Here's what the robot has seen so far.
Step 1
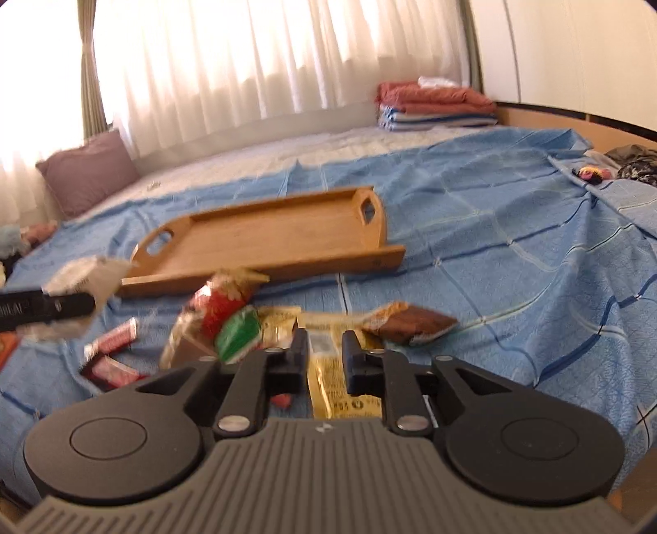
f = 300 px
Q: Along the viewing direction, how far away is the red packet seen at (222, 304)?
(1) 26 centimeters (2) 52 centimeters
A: (1)
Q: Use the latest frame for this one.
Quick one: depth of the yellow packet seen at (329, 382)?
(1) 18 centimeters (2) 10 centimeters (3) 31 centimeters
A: (1)
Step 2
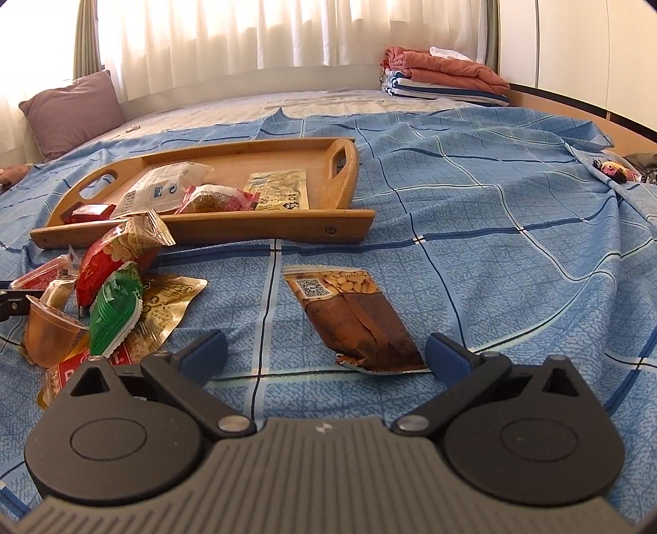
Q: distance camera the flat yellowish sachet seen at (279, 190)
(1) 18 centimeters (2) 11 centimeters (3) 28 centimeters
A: (3)
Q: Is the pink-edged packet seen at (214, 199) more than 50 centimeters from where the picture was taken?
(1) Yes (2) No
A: (2)
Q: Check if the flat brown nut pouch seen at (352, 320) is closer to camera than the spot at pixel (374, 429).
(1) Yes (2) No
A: (2)
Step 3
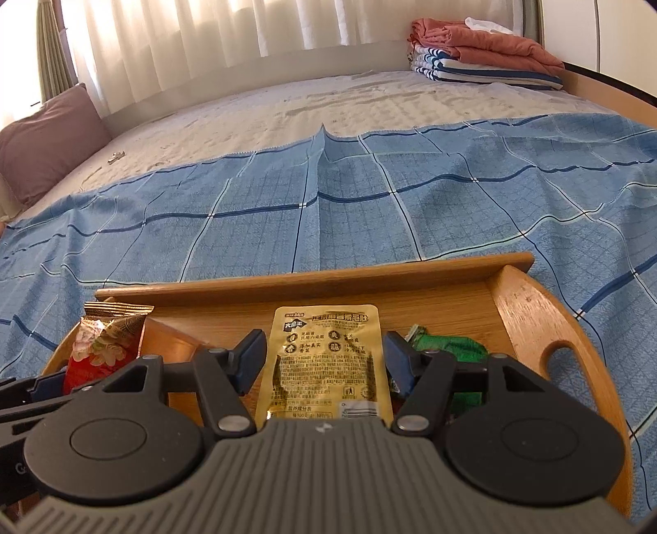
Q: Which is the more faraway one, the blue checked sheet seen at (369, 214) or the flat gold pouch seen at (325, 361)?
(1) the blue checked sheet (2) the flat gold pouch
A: (1)
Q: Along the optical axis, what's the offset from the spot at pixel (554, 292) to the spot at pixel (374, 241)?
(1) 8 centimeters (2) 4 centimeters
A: (1)
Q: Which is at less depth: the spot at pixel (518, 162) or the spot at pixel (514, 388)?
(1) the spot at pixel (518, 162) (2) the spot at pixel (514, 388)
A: (2)
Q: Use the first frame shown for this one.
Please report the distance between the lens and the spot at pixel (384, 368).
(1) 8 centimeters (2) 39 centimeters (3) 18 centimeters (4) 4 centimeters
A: (1)
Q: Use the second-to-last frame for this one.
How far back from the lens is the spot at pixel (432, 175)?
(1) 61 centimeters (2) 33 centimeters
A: (2)
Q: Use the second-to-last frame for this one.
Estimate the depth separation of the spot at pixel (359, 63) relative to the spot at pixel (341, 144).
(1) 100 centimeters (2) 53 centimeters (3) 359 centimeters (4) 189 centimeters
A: (1)
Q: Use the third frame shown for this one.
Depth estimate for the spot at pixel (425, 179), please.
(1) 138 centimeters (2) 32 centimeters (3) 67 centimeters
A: (2)
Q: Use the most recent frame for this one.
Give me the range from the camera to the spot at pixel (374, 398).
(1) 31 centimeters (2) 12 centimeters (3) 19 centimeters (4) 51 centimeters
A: (2)
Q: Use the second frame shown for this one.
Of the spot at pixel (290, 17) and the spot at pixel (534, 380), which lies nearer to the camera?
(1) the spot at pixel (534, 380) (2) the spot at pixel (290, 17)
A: (1)
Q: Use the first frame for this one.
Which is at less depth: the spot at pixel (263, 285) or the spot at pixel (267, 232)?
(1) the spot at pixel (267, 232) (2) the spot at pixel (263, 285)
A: (2)
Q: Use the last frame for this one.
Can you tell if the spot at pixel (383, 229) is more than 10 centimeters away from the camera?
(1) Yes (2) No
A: (1)
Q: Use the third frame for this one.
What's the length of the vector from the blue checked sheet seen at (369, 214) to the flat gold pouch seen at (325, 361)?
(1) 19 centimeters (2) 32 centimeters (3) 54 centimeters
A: (1)
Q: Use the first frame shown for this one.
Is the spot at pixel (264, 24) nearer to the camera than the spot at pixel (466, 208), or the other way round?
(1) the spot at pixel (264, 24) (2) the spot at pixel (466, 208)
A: (2)
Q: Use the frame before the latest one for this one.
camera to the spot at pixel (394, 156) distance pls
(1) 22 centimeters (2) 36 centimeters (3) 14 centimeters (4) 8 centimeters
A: (2)
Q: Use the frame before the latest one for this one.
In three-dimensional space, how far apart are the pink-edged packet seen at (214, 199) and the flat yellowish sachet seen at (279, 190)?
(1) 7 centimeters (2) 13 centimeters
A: (1)
